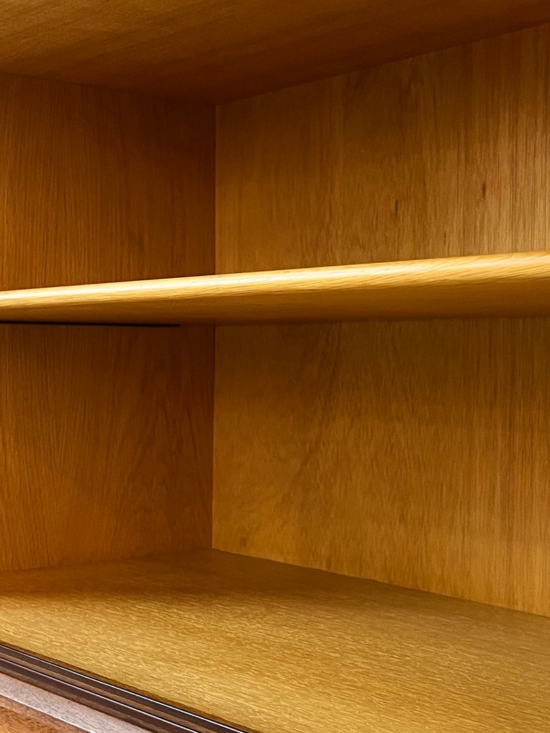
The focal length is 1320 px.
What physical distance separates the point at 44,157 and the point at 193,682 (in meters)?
0.72

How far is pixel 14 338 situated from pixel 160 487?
0.26m

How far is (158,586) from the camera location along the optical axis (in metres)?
1.34

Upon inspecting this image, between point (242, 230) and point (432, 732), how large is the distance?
2.78ft

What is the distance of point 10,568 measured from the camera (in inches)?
56.1

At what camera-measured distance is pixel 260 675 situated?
3.17 feet

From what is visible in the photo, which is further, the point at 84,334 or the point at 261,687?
the point at 84,334

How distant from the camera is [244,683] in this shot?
0.94 meters

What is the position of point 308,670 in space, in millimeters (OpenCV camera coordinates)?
(25, 225, 986)

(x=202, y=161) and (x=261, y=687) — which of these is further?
(x=202, y=161)

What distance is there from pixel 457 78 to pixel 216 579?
1.85ft

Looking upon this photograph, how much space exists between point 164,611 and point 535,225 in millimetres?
489

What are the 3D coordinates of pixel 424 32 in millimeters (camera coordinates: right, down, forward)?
(139, -309, 1210)

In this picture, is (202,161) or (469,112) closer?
(469,112)

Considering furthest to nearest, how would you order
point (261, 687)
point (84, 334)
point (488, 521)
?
point (84, 334)
point (488, 521)
point (261, 687)

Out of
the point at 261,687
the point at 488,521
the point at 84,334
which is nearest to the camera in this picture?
the point at 261,687

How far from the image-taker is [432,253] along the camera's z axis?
131 centimetres

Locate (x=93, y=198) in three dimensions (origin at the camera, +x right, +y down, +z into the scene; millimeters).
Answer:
(-207, -192, 1506)

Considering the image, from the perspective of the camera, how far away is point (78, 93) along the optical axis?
4.89 ft

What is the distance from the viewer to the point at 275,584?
1.35 m

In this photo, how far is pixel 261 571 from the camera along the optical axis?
1.43m

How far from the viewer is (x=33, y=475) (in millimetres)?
1451

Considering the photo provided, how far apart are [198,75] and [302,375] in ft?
1.14
